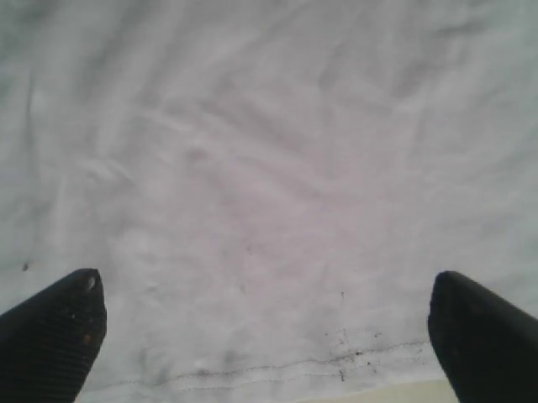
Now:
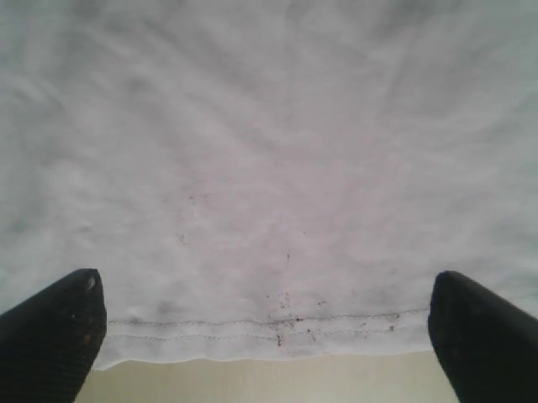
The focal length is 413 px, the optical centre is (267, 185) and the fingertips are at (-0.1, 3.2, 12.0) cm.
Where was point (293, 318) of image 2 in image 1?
[353, 353]
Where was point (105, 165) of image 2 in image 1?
[169, 229]
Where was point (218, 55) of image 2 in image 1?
[264, 122]
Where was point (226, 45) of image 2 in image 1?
[269, 113]
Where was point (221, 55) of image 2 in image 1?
[266, 122]
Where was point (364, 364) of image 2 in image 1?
[424, 390]
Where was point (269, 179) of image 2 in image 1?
[317, 224]
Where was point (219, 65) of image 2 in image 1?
[265, 130]
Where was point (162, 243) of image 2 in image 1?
[224, 294]
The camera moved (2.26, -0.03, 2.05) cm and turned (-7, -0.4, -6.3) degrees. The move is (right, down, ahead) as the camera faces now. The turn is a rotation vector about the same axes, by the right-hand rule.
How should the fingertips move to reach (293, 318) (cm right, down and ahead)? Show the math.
In image 1: (353, 353)
Lens distortion: small
Without the rotation = (353, 353) rotated by (7, 0.4, 6.3) degrees = (337, 305)
Disparity in x = 337 - 293 = 44 px
Pixels from centre = 337 - 267 = 70 px
Depth = (focal length · move right - pixels from centre · move ahead) / disparity = (413 · 2.26 - 70 · 2.05) / 44 = (933.38 - 143.5) / 44 = 789.88 / 44 = 18.0 cm
Right of the camera = (x - centre x) · depth / focal length = (293 - 267) · 18.0 / 413 = 1.1 cm
Down from the camera = (y - centre y) · depth / focal length = (318 - 185) · 18.0 / 413 = 5.8 cm
Offset = (right, down, depth) - fingertips = (1.1, 5.8, 18.0) - (-0.1, 3.2, 12.0) = (1.2, 2.6, 6.0) cm
Would closing now pinch that exact spot? no
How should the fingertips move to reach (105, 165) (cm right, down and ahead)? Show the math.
In image 1: (169, 229)
Lens distortion: small
Without the rotation = (169, 229) rotated by (7, 0.4, 6.3) degrees = (171, 168)
Disparity in x = 171 - 105 = 66 px
Pixels from centre = 171 - 267 = -96 px
Depth = (focal length · move right - pixels from centre · move ahead) / disparity = (413 · 2.26 - (-96) · 2.05) / 66 = (933.38 - (-196.8)) / 66 = 1130.18 / 66 = 17.1 cm
Right of the camera = (x - centre x) · depth / focal length = (105 - 267) · 17.1 / 413 = -6.7 cm
Down from the camera = (y - centre y) · depth / focal length = (165 - 185) · 17.1 / 413 = -0.8 cm
Offset = (right, down, depth) - fingertips = (-6.7, -0.8, 17.1) - (-0.1, 3.2, 12.0) = (-6.6, -4.0, 5.1) cm
Would closing now pinch that exact spot? no
